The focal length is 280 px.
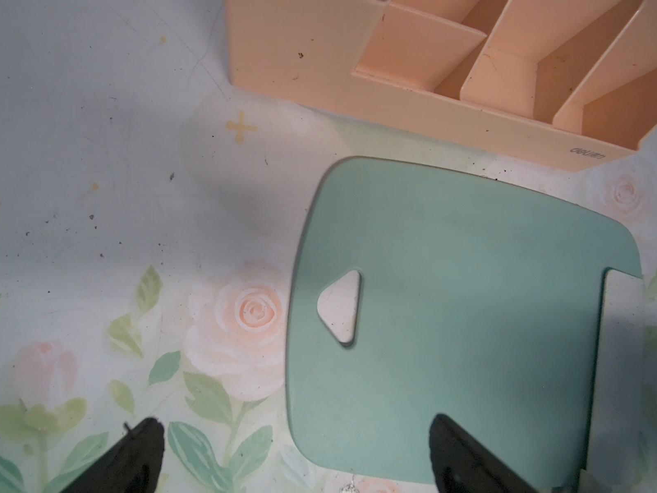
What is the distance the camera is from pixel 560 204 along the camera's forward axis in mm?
289

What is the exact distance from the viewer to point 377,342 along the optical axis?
0.231 metres

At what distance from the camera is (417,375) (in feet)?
0.783

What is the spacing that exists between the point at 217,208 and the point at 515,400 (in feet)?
0.987

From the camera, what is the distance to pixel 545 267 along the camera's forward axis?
28.0 centimetres

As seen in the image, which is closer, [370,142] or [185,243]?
[185,243]

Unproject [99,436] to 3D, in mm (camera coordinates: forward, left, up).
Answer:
(172, 159, -124)

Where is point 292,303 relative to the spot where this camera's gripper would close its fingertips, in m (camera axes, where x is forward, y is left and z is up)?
(0.120, 0.018, 0.010)

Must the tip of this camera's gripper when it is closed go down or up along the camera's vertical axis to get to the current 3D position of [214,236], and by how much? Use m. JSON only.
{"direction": "up", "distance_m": 0.059}

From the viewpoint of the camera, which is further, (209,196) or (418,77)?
(418,77)

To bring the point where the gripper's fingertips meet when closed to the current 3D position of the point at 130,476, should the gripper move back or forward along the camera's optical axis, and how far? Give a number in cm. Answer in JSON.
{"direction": "back", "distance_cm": 2.7}

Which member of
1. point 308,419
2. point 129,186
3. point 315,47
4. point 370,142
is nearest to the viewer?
point 315,47

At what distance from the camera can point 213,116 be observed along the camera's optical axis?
20.3 cm

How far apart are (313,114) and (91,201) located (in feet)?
0.576

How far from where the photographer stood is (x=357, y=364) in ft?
0.738

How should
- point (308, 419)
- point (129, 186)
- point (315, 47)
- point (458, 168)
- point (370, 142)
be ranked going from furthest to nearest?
point (458, 168)
point (370, 142)
point (308, 419)
point (129, 186)
point (315, 47)

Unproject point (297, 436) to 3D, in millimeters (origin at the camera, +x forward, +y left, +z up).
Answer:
(210, 25, -138)

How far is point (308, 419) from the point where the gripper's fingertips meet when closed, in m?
0.141

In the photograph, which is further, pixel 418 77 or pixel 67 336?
pixel 418 77

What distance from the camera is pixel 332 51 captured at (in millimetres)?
165

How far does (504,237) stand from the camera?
269mm

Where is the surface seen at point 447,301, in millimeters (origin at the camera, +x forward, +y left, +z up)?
(250, -101, -45)

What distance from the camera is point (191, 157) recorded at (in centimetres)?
19.8

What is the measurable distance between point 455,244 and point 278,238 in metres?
0.155

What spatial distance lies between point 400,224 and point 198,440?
22.3cm

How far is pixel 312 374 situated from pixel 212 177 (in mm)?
162

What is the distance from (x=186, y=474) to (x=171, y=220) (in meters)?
0.174
